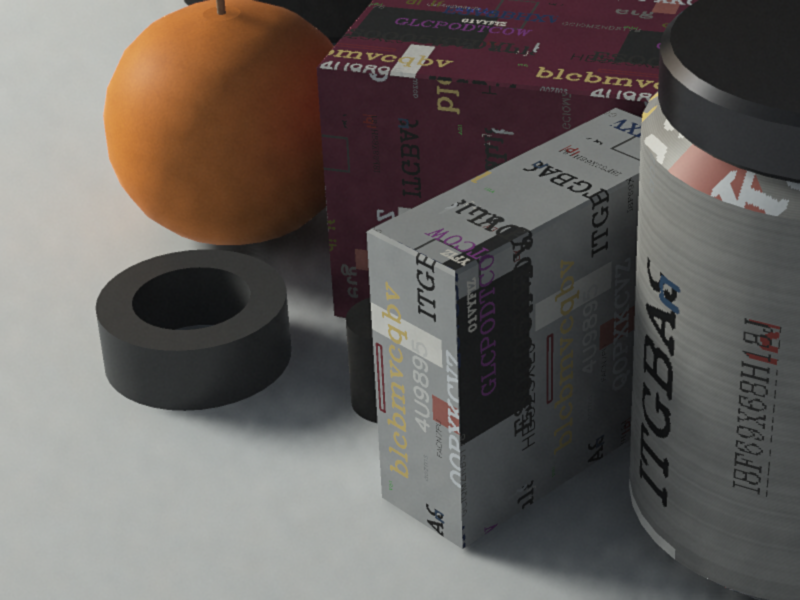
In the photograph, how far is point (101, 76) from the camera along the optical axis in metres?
0.661

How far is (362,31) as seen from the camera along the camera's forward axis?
0.492 m

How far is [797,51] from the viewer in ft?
1.208

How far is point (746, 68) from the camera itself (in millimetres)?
362

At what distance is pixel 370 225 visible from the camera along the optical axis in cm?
49.6

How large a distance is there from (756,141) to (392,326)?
0.101 metres

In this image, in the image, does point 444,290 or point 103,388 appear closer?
point 444,290

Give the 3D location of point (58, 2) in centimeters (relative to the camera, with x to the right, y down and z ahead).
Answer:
(-13.5, -11.8, 72.2)

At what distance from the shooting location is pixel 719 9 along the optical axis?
1.271 ft

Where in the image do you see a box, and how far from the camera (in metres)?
[507,330], 0.408 metres

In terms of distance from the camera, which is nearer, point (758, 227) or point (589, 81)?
point (758, 227)

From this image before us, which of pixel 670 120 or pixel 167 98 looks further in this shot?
pixel 167 98

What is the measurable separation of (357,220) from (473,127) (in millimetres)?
46

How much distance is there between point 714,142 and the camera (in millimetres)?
358

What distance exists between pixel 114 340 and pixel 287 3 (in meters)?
0.225

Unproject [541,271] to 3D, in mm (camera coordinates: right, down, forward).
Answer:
(32, -6, 409)

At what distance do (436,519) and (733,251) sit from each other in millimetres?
109

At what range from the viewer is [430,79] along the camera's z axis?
18.38 inches
